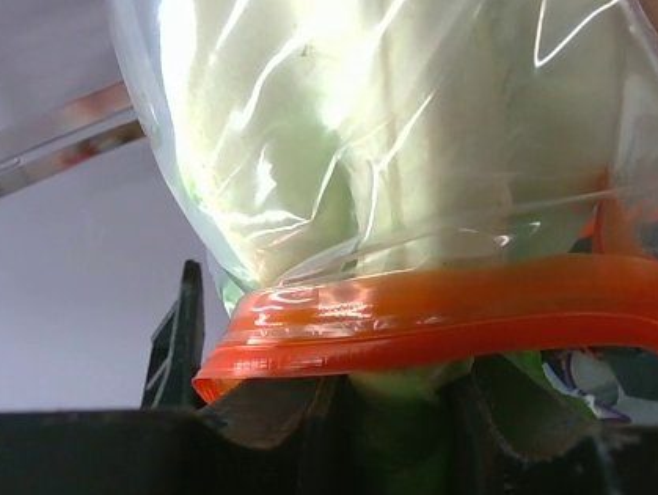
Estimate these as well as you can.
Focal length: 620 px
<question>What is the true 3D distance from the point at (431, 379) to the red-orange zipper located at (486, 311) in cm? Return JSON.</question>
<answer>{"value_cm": 1.3}</answer>
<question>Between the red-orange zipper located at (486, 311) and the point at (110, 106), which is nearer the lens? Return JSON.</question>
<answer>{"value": "red-orange zipper located at (486, 311)"}</answer>
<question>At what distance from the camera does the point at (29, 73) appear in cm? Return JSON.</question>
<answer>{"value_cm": 70.8}</answer>
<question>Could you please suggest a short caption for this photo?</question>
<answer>Pale green produce in a clear bag</answer>
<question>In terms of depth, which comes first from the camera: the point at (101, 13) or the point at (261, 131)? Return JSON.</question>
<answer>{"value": "point at (261, 131)"}</answer>
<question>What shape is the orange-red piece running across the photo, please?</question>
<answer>A long, slightly curved band</answer>
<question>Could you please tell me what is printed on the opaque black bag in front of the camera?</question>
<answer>The bag is actually clear plastic rather than opaque black, and no printing can be seen on it.</answer>
